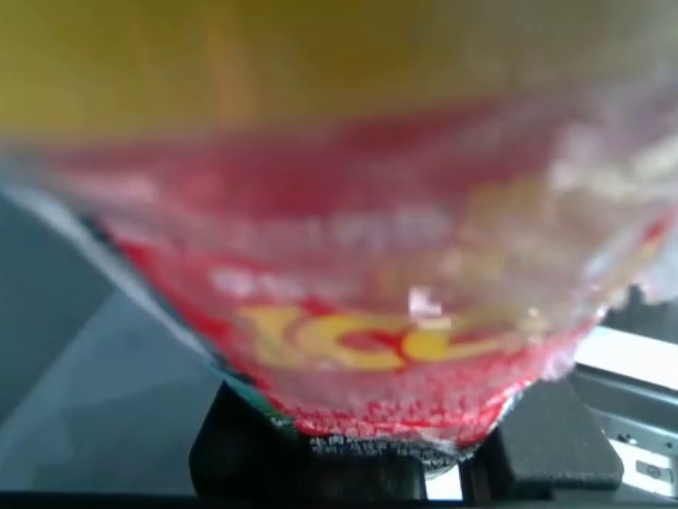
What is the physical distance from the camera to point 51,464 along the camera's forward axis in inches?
7.85

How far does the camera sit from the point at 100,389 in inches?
8.73

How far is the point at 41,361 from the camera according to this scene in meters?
0.224

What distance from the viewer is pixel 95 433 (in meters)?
0.209
